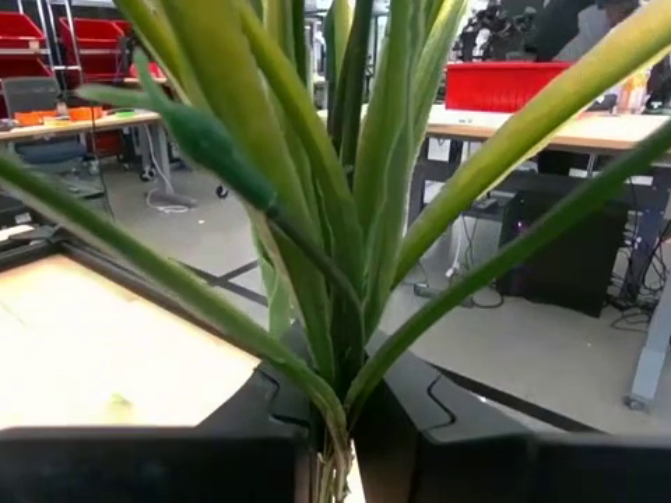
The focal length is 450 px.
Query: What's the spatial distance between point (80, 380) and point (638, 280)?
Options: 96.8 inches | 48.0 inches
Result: 96.8 inches
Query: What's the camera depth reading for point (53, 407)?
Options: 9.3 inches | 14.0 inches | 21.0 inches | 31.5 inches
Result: 14.0 inches
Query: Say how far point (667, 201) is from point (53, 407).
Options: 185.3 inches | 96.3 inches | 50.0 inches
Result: 96.3 inches
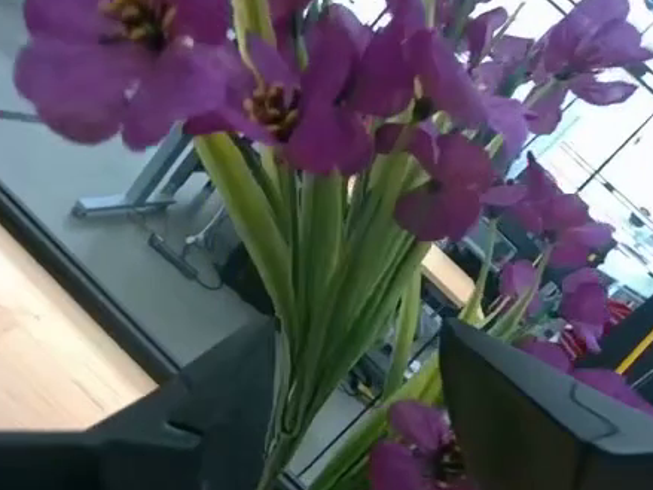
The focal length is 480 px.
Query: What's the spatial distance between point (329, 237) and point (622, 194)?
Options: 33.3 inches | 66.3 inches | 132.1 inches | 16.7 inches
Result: 132.1 inches
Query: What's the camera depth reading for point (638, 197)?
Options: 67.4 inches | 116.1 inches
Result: 116.1 inches
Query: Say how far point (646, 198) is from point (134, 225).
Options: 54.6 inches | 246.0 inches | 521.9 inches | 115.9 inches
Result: 115.9 inches
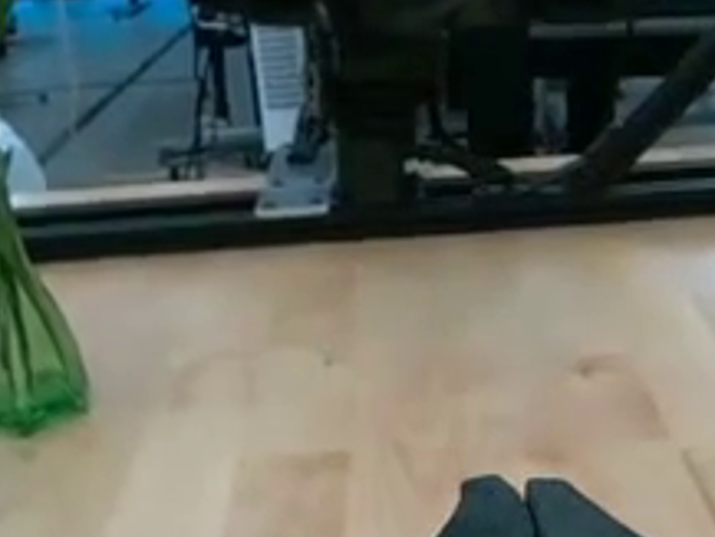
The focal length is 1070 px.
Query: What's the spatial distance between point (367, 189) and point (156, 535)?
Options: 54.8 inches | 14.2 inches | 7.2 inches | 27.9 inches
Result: 14.2 inches
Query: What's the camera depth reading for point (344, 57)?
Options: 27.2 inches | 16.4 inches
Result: 27.2 inches
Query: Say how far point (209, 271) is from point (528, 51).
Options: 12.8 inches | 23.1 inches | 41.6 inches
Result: 23.1 inches
